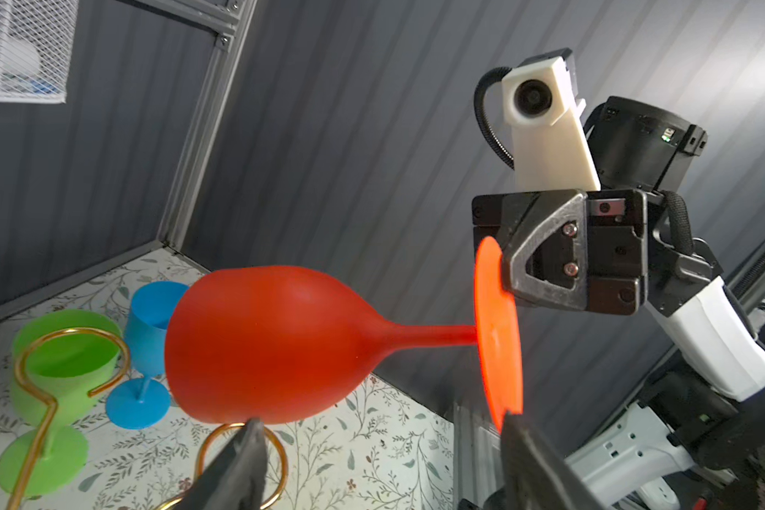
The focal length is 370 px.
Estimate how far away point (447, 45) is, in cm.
64.4
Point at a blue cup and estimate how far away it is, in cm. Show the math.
Position in the image: (138, 401)
Endpoints: (131, 429), (168, 281)
Size in pixels = sqrt((168 - 131)^2 + (429 - 281)^2) = 153 px
Actual size ≈ 18.6 cm
Depth = focal length * actual size / size in pixels = 370 * 18.6 / 153 = 45.0 cm
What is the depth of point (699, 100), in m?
0.594
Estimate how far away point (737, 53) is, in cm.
56.9
